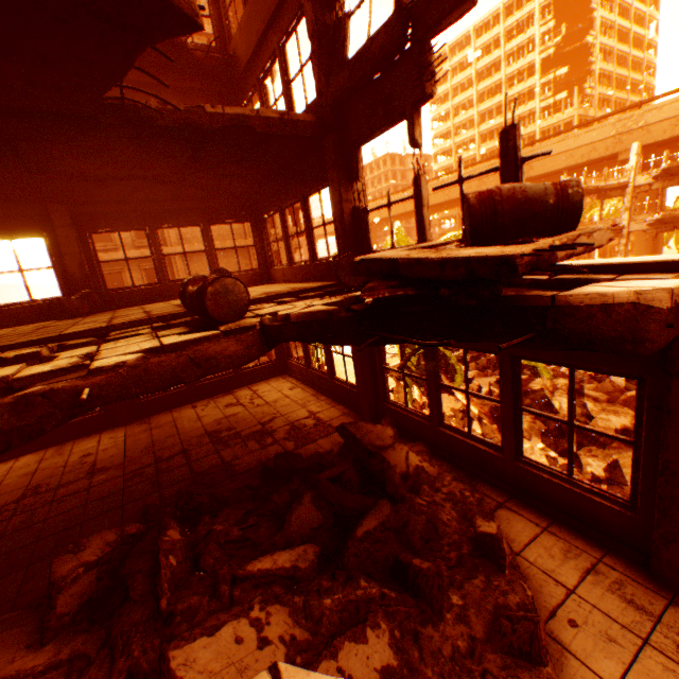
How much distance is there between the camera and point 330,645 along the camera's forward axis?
2.52 meters

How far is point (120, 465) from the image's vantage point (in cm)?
699

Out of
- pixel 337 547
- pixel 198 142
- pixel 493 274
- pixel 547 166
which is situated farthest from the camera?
pixel 547 166

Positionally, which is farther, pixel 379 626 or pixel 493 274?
pixel 379 626

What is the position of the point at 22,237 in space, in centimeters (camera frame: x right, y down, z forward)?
(-725, -235, 778)

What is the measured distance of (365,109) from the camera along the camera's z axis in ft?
17.8

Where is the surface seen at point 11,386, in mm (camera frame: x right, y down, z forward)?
(-2597, 373, 2686)

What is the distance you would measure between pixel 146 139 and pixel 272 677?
6395mm

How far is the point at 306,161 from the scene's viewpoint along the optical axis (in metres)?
7.09

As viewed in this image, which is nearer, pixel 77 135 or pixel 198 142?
pixel 77 135

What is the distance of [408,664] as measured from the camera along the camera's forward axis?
2621mm

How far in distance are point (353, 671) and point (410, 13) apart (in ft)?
22.5

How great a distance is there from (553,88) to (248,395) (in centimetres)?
6748

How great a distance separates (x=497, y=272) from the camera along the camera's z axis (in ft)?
7.59

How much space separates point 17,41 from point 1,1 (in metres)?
0.47

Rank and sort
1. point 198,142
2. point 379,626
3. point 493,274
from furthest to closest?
point 198,142 → point 379,626 → point 493,274

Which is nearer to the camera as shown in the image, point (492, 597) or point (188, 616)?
point (188, 616)

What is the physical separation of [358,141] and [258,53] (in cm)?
460

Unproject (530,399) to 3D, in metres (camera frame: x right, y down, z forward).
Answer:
(10.65, 3.33, 18.88)

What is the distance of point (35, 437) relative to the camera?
2305 mm

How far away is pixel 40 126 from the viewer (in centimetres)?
431

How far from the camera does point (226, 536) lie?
11.7 ft

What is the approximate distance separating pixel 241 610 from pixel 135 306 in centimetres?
833
